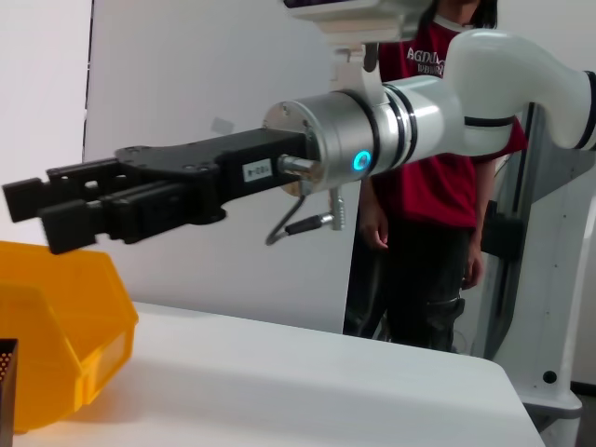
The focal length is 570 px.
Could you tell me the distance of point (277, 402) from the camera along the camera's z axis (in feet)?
1.758

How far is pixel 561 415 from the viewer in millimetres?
1872

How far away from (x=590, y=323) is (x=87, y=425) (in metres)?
2.529

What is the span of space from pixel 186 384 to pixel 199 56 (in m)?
0.457

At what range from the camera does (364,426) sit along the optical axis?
508mm

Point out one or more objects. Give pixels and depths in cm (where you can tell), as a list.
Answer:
- person (428, 186)
- bin (56, 326): 40.5 cm

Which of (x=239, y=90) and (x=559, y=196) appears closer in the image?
(x=239, y=90)

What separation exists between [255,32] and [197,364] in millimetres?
452

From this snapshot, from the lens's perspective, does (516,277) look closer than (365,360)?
No

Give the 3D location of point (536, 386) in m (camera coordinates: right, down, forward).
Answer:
(0.824, 0.539, 1.926)

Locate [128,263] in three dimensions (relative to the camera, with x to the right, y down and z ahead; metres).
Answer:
(-0.240, 0.055, 0.835)

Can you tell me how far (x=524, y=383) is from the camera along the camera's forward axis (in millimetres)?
1948

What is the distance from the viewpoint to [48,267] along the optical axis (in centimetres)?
52.9

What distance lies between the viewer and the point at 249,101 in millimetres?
792

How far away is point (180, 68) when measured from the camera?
0.796m

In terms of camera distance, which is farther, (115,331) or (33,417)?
(115,331)

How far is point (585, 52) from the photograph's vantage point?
212.0 centimetres

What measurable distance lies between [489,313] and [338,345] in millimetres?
1489
